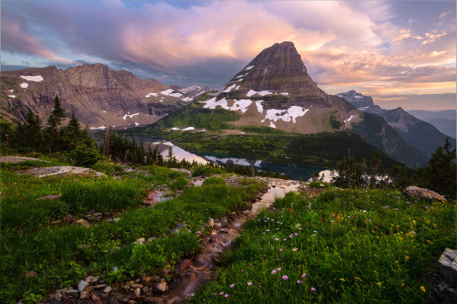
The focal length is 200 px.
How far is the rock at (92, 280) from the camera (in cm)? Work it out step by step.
Opposite edges: (83, 279), (98, 278)
Actual size ≈ 31.7 cm
Size in the image = √((98 - 83)² + (279 - 278)²) = 15 px
Depth = focal length · actual size / size in the image = 200 · 31.7 / 15 = 422.7 cm
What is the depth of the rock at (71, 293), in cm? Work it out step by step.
Opposite edges: (64, 291), (78, 293)
Actual size ≈ 27.6 cm
Size in the image = √((78 - 64)² + (293 - 291)²) = 14 px
Depth = focal length · actual size / size in the image = 200 · 27.6 / 14 = 394.3 cm
